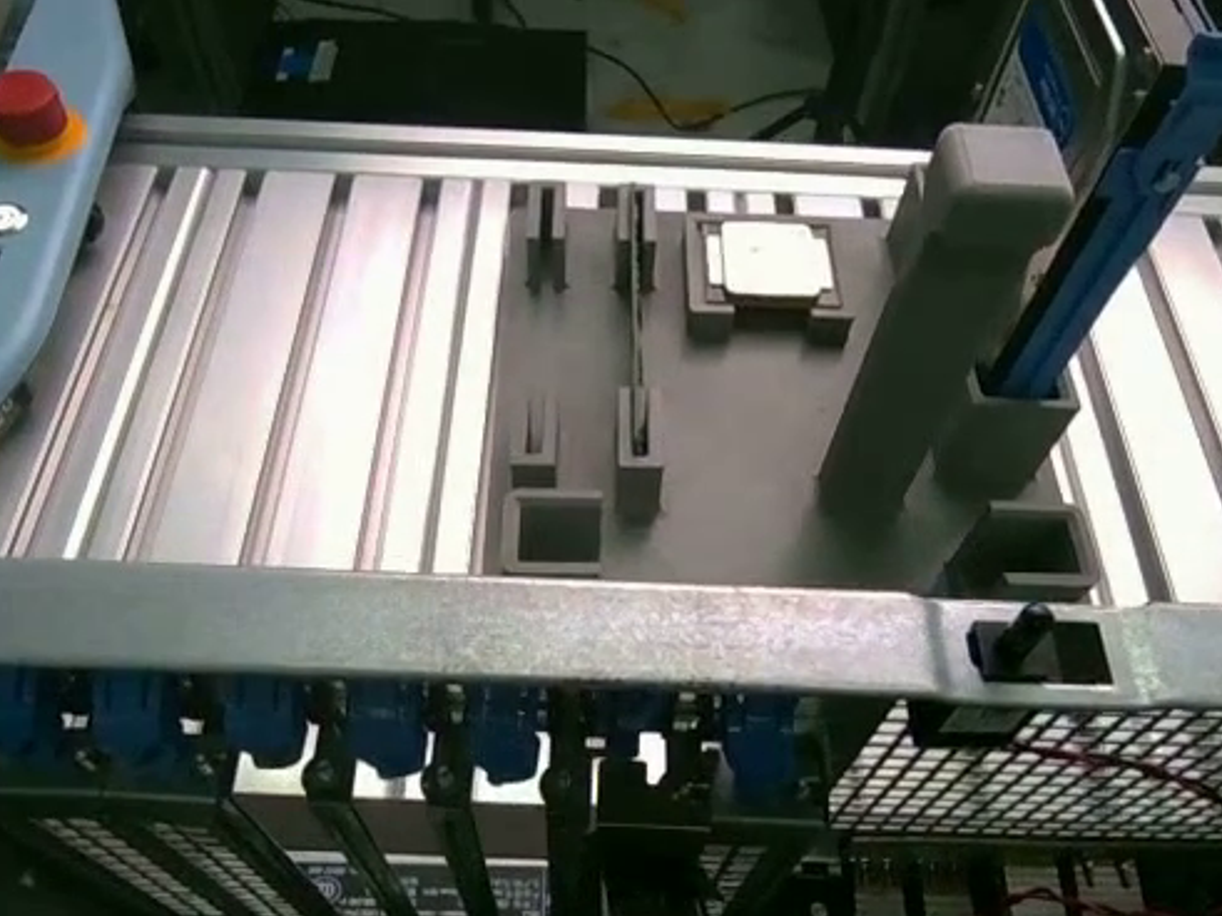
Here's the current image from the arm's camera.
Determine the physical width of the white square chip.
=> 4.9 centimetres
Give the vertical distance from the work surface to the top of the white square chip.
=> 2.1 centimetres
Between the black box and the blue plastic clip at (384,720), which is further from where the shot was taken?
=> the black box
